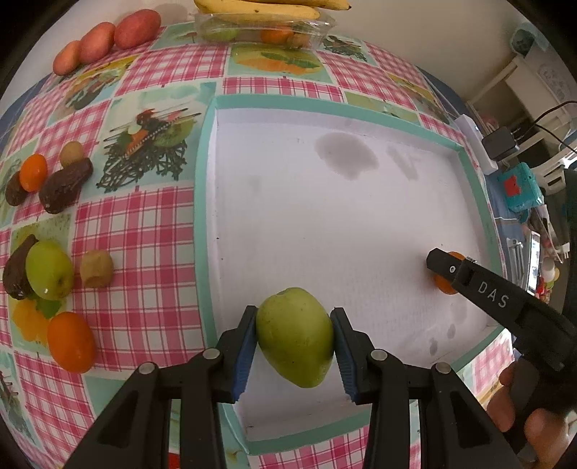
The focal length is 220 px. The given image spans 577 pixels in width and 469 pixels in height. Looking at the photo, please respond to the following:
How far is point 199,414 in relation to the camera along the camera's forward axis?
0.046 meters

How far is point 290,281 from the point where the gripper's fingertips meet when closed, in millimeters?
18

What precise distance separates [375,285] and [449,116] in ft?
1.214

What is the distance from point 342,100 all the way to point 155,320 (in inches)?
9.78

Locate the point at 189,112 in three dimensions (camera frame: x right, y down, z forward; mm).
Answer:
(-87, -120, 145)

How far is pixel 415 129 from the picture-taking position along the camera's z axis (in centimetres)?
17.6

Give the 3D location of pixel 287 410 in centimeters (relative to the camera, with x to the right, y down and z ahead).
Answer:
(-0.3, 10.0, 11.7)

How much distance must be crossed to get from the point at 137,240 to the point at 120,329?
0.060 m

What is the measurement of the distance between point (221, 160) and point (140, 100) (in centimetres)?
12.2

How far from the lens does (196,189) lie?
10.5 centimetres

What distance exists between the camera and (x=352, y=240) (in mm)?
152

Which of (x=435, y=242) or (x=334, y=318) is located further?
(x=435, y=242)

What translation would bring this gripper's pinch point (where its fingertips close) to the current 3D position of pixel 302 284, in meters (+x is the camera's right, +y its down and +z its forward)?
(0.007, -0.016, 0.006)

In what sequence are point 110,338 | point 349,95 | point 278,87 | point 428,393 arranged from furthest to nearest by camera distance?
point 349,95 → point 278,87 → point 110,338 → point 428,393

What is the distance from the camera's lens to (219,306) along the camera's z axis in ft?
0.398

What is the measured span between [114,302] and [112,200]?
0.072 metres

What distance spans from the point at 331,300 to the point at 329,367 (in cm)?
4.7

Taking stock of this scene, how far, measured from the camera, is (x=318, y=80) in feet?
0.599

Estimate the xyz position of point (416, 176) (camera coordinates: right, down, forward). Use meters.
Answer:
(0.125, -0.078, 0.188)

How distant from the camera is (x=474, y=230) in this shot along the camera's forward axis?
0.202 meters

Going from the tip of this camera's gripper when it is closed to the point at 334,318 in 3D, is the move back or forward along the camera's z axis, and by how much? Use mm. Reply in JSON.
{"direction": "back", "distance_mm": 24}

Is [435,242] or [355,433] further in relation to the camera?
[435,242]

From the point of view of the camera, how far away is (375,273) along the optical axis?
15.2 centimetres

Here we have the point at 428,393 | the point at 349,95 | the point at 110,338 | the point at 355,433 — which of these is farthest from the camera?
the point at 349,95

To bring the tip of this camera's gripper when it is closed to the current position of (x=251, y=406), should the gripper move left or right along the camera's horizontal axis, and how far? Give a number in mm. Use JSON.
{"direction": "left", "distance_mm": 25}

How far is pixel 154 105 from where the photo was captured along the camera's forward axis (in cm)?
13.7

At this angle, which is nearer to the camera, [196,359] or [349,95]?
[196,359]
